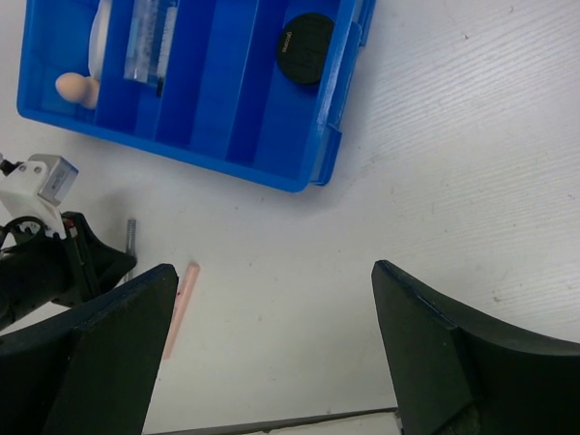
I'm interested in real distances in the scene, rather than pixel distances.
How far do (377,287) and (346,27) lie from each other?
216 mm

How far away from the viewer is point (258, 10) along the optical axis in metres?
0.331

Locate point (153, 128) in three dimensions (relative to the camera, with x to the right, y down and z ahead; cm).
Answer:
(-16.1, -10.5, 44.7)

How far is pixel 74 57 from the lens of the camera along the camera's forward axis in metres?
0.448

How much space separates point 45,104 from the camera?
1.407ft

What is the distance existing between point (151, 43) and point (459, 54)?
11.89 inches

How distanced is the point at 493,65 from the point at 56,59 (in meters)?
0.453

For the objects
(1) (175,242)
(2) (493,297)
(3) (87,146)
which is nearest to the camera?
(2) (493,297)

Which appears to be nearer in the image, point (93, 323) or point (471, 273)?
point (93, 323)

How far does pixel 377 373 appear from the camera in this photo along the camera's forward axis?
0.375m

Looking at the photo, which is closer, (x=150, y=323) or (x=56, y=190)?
(x=150, y=323)

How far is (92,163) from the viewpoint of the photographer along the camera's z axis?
484mm

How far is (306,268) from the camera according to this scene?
39.3 cm

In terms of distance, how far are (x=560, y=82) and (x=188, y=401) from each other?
500mm

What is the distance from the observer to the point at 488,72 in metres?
0.322

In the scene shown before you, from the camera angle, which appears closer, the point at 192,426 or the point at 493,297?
the point at 493,297

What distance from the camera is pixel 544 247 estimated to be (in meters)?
0.317

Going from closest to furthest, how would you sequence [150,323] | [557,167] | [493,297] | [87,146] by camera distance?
[150,323]
[557,167]
[493,297]
[87,146]

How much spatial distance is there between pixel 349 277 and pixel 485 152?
16.7cm

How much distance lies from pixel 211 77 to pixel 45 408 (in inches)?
15.40

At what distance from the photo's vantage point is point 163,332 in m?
0.132

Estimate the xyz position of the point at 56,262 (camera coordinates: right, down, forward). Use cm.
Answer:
(-21.8, 4.2, 35.2)

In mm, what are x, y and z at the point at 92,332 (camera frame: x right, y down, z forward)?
(-45, 26, 85)
